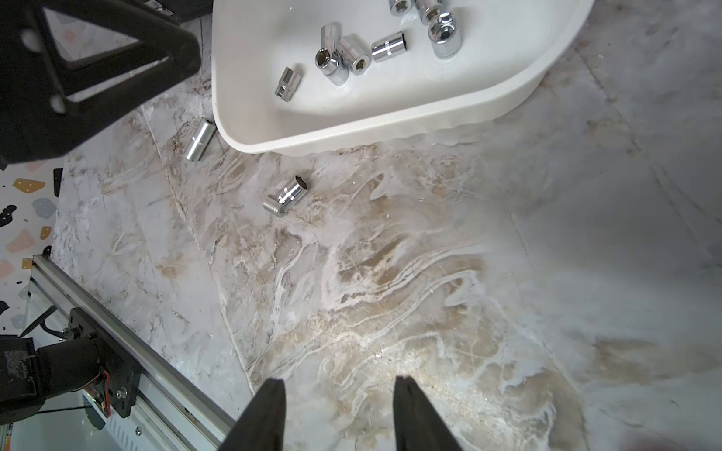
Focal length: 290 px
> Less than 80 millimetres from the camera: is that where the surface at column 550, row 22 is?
No.
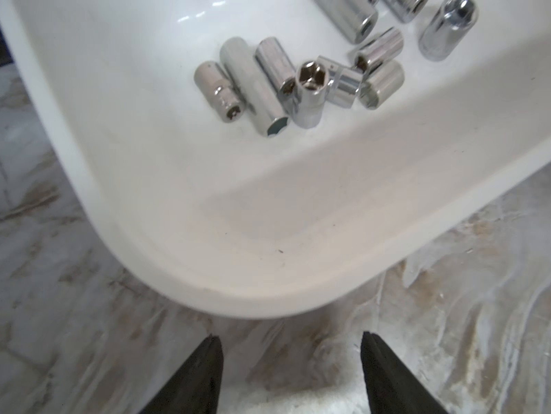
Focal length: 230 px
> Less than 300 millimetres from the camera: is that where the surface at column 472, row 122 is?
Yes.
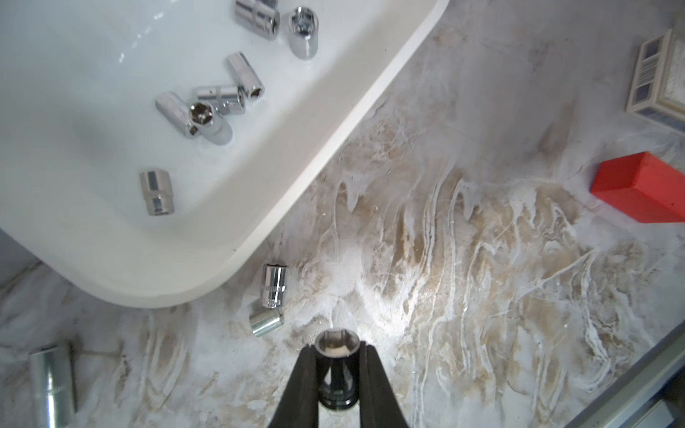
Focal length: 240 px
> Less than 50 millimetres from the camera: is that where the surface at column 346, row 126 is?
No.
